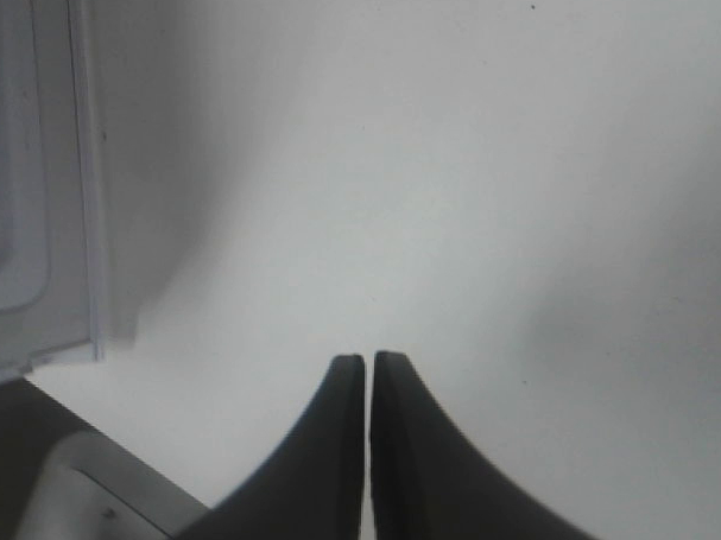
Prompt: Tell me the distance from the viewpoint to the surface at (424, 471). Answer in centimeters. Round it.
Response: 8 cm

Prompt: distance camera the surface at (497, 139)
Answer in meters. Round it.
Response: 0.23 m

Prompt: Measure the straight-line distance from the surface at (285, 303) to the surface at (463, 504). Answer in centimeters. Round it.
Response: 20 cm

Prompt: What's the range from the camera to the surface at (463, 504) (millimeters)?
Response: 70 mm

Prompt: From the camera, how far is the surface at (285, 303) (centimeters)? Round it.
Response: 26 cm

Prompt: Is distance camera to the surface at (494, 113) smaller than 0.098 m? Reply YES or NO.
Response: NO

